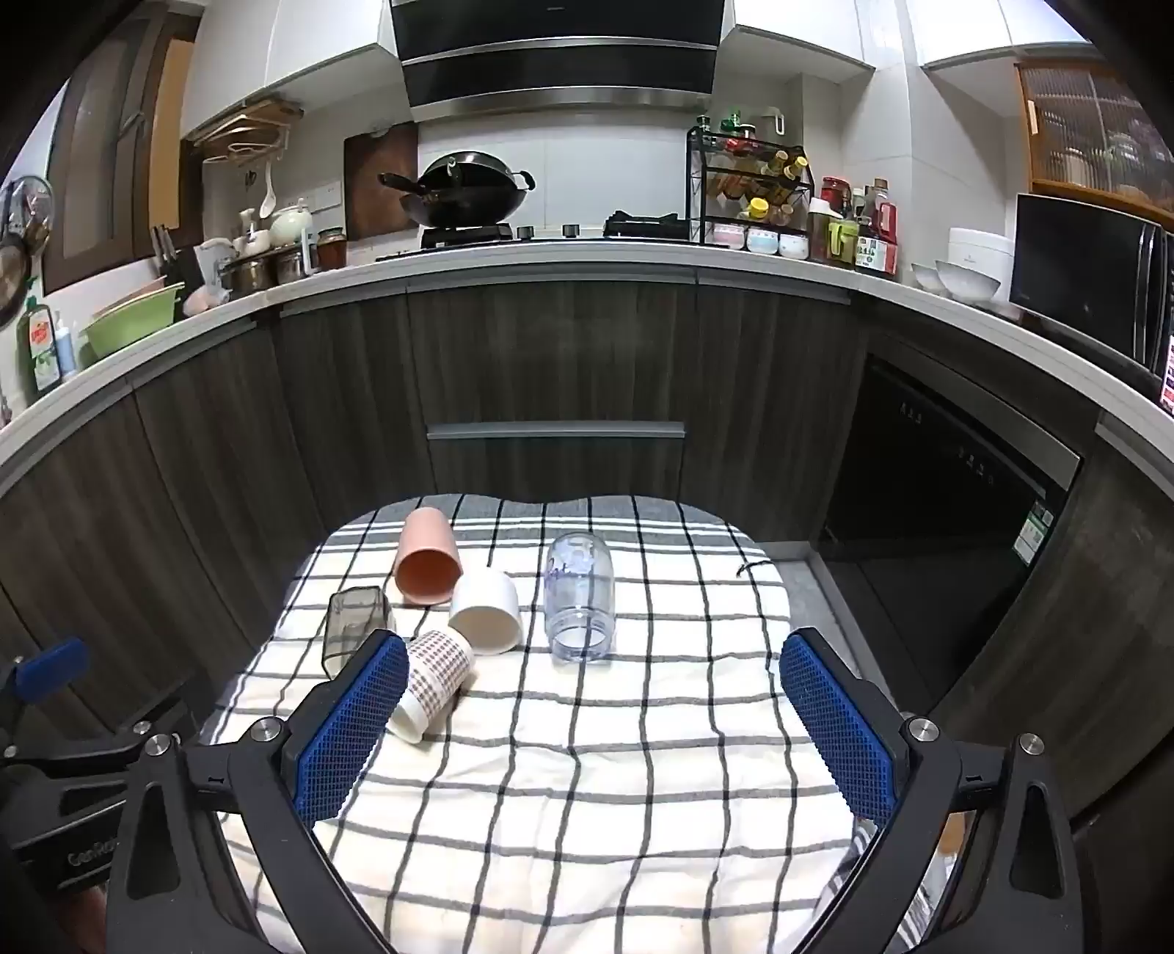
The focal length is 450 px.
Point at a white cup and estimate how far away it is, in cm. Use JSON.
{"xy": [483, 610], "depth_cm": 37.8}
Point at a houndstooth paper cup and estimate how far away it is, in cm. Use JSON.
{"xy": [438, 654], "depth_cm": 34.3}
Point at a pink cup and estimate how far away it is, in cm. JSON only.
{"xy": [425, 568], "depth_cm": 46.9}
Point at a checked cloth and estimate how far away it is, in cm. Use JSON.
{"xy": [650, 800], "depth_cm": 28.6}
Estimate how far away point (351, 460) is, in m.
1.020
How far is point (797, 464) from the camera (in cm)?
102.1
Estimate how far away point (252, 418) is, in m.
0.797
